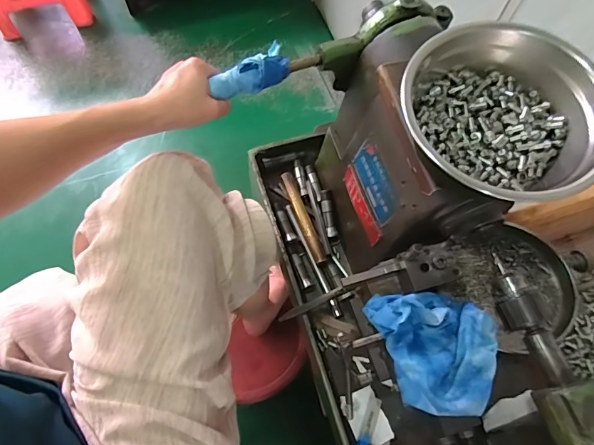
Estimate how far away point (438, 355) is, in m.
0.35
